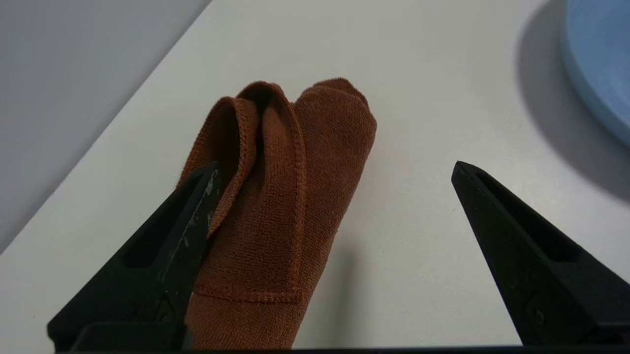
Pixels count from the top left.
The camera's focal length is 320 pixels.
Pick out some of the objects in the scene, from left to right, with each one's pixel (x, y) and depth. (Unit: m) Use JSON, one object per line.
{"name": "brown cloth", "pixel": [293, 172], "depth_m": 0.147}
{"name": "blue plate", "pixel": [596, 39], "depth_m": 0.224}

